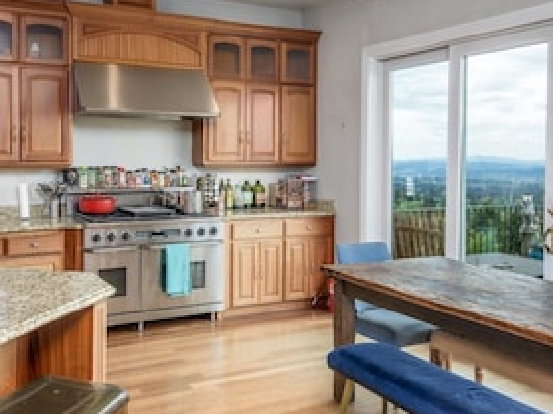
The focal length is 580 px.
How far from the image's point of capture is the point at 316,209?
18.5ft

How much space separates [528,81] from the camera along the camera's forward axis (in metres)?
3.87

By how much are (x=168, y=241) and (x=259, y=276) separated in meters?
0.94

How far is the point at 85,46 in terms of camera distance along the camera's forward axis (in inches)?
178

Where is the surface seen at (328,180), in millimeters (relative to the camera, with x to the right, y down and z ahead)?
(485, -275, 5668)

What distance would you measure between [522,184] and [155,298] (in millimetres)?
2793

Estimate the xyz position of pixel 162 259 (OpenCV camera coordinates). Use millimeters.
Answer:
(-915, 403, 4628)

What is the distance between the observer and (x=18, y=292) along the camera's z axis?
1991mm

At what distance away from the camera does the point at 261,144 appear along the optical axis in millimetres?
5501

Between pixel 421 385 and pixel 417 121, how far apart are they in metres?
2.71

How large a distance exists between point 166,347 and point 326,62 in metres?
3.04

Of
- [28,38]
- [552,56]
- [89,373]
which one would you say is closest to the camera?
[89,373]

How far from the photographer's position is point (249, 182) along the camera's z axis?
5807 millimetres

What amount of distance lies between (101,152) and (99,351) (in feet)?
10.1

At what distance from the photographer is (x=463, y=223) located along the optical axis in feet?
14.4

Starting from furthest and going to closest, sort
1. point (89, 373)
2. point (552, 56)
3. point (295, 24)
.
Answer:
1. point (295, 24)
2. point (552, 56)
3. point (89, 373)

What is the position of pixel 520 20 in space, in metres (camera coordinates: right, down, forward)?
(1.53, -1.20, 3.75)

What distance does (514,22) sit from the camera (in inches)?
149

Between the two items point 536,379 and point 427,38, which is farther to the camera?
point 427,38

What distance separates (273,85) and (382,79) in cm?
104

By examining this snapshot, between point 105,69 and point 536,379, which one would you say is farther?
point 105,69

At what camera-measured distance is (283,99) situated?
5.58 m

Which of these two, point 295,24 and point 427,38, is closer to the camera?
point 427,38
